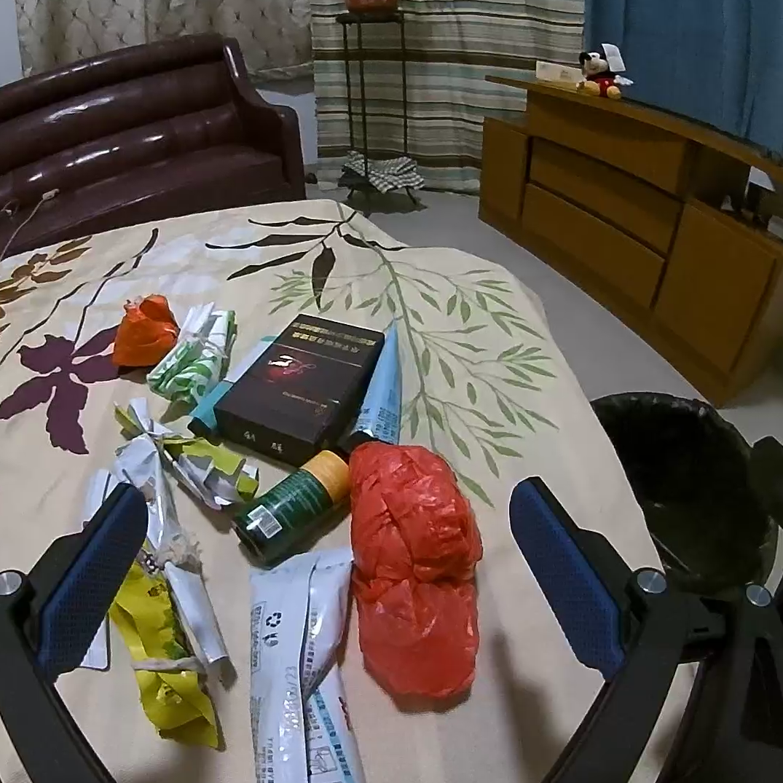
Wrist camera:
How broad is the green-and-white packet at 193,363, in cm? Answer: 3.3 centimetres.
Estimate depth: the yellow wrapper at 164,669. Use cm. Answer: 12.1 centimetres.
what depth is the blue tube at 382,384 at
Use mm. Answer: 225 millimetres.
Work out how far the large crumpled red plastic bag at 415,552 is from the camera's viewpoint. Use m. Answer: 0.129 metres.
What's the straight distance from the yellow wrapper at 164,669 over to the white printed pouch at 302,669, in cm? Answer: 5.1 centimetres.
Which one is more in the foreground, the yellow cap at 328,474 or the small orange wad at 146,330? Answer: The yellow cap.
